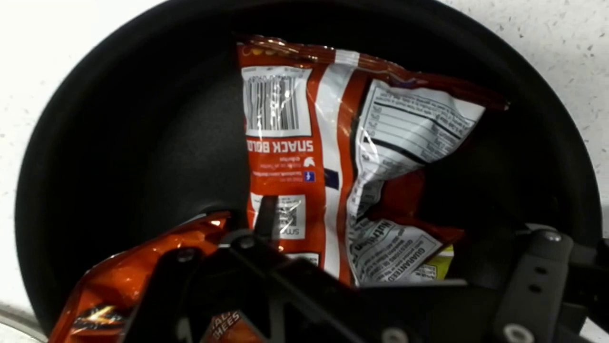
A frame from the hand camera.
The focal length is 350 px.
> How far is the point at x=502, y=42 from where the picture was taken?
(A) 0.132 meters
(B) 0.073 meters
A
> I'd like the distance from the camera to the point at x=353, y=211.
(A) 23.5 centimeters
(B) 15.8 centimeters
B
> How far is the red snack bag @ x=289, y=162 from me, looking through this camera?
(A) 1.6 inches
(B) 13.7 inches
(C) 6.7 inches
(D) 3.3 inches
C
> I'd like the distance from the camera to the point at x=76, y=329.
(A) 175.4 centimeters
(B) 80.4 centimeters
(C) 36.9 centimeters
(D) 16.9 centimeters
D
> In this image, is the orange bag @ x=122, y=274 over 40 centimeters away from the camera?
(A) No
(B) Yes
A
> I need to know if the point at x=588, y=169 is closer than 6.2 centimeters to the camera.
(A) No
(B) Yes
A
